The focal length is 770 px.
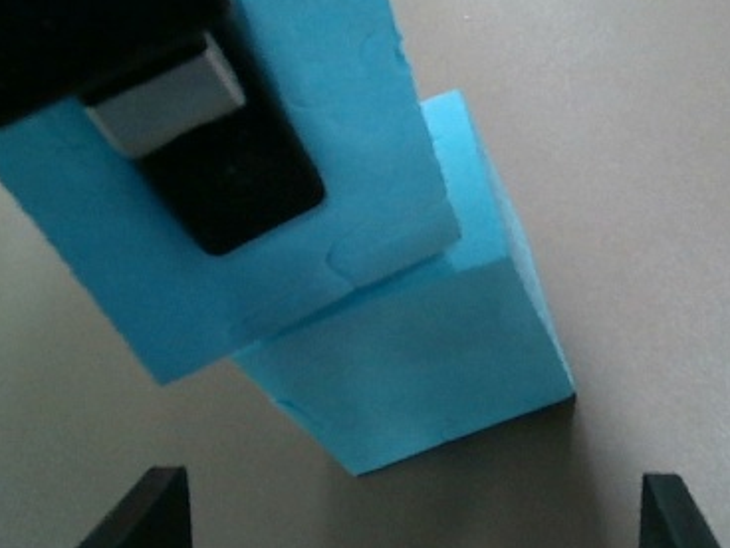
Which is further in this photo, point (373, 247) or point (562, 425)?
point (562, 425)

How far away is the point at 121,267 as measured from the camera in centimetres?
13.2

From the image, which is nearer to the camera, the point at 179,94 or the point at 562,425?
the point at 179,94

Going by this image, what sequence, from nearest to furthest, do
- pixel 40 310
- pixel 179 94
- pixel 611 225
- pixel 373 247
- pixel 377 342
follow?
pixel 179 94 < pixel 373 247 < pixel 377 342 < pixel 611 225 < pixel 40 310

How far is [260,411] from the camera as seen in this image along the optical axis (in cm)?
23.6

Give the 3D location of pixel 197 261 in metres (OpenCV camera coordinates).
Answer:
(-0.028, -0.002, 0.136)

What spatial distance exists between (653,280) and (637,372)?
0.028 meters

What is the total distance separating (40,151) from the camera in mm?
116

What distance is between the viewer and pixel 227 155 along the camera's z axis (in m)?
0.119

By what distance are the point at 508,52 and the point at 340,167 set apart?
18.0cm

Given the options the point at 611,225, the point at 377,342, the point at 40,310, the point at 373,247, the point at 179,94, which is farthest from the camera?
the point at 40,310

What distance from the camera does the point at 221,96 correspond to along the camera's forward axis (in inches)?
4.32

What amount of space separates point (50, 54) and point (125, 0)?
1.1 centimetres

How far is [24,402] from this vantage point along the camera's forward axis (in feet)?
0.927

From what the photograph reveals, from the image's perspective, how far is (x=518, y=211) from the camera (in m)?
0.239

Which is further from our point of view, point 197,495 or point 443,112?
point 197,495

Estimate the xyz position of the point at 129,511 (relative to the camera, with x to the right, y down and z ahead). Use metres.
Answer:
(-0.039, 0.040, 0.141)

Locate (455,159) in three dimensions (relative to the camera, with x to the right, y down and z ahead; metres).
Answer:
(0.021, -0.026, 0.175)

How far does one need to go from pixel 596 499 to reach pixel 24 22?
14.9 centimetres

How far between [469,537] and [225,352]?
0.077 meters

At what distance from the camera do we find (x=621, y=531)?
170 millimetres

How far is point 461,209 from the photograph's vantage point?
16.5 centimetres

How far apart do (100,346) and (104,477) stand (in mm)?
54
